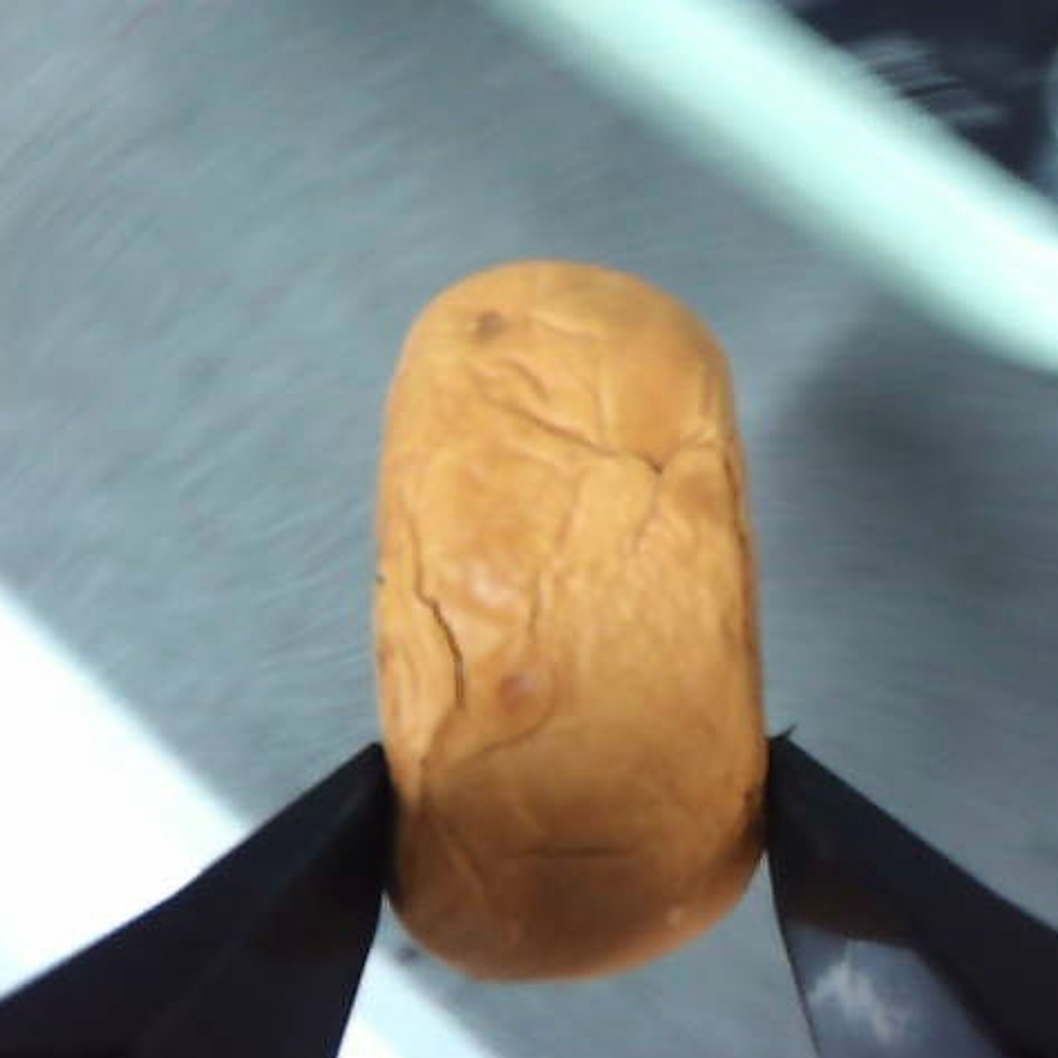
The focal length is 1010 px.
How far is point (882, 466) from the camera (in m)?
0.255
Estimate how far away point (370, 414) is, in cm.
27.9
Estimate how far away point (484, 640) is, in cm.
10.5
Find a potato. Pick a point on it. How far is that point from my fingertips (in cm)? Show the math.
Where the fingertips would meet: at (581, 775), depth: about 12.3 cm
Potato: at (571, 721), depth: about 10.4 cm
Forward = object depth - fingertip depth = 10.4 - 12.3 = -1.9 cm
Right of the fingertips: about -0.1 cm
Down from the fingertips: about -1.0 cm
Distance = sqrt(forward^2 + right^2 + down^2) = sqrt((-1.9)^2 + (-0.1)^2 + (-1.0)^2) = 2.1 cm
